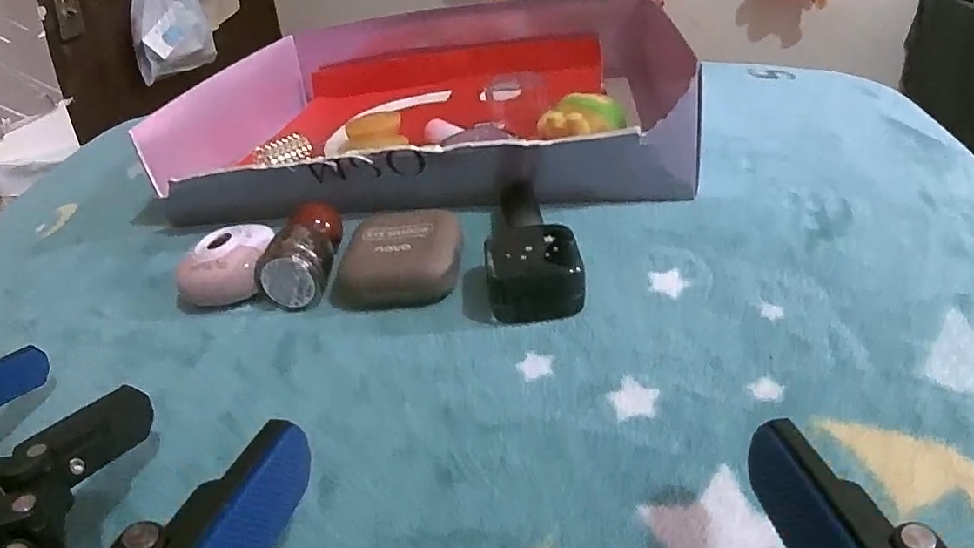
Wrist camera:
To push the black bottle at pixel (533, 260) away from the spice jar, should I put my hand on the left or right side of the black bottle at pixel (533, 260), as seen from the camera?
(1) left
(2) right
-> 1
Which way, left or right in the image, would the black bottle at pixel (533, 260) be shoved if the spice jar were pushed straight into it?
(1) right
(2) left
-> 1
